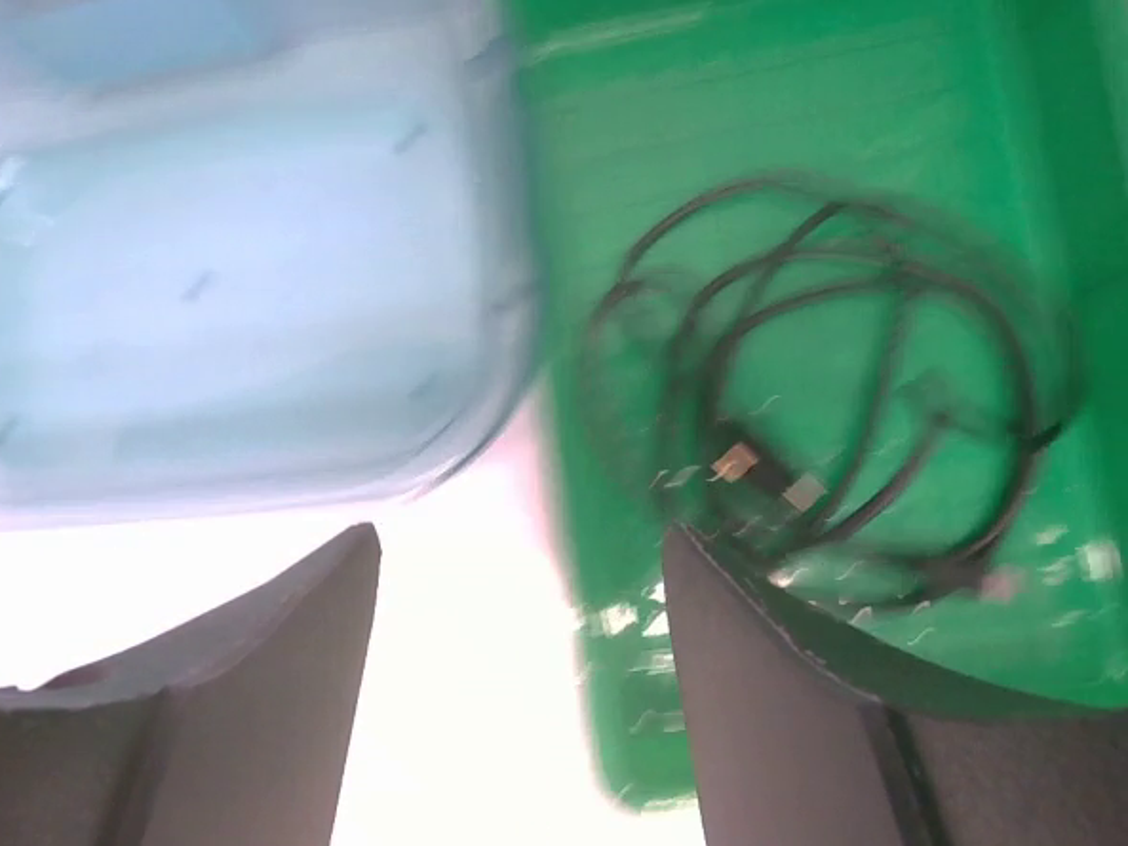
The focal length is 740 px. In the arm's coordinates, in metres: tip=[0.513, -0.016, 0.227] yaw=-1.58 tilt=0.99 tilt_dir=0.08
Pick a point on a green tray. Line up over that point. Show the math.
Green tray: at (978, 109)
Where the gripper would land: (577, 546)
Error right in the image ~ 0.190 m
Error up in the image ~ 0.204 m
Image right, in the arm's axes = (cos(yaw), sin(yaw)) = (cos(-1.58), sin(-1.58)) = (-0.009, -1.000)
Image up, in the arm's axes = (-sin(yaw), cos(yaw)) = (1.000, -0.009)
Move = error right * image right + error up * image up = 0.190 * (-0.009, -1.000) + 0.204 * (1.000, -0.009) = (0.202, -0.192) m
Target = tip + move = (0.513, -0.016) + (0.202, -0.192) = (0.715, -0.208) m
Distance to move = sqrt(0.202**2 + (-0.192)**2) = 0.279 m
Lined up before the move (within 0.02 m)? 0.279 >= 0.02, so no
